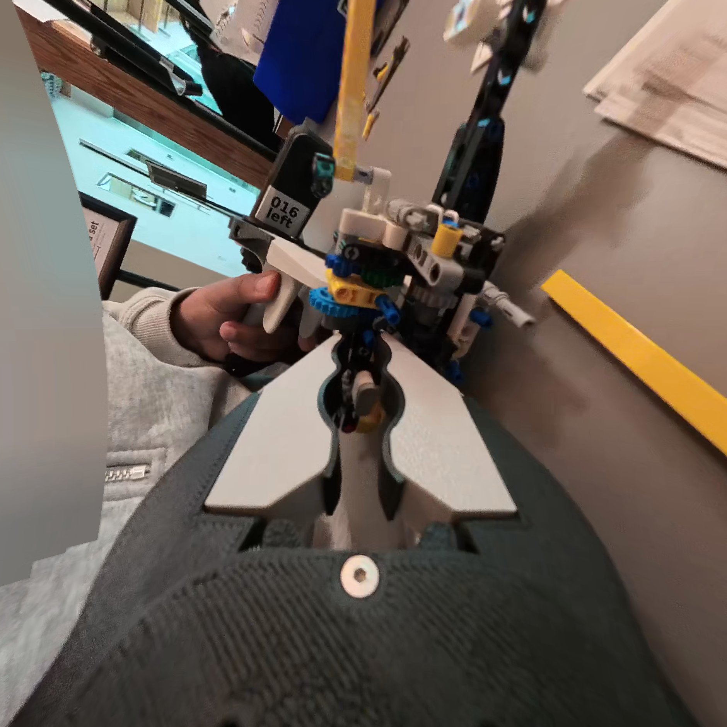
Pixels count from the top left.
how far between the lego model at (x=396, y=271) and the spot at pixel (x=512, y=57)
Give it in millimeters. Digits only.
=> 72
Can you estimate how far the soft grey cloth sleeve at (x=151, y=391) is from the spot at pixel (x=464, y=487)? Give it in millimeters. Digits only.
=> 222
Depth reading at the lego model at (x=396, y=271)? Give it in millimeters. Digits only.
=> 119
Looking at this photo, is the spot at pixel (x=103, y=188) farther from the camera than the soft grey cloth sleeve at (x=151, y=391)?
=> yep
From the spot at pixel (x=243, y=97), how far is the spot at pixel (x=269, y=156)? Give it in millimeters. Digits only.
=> 1275
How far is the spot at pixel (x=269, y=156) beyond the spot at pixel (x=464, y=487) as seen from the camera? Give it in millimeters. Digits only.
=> 726
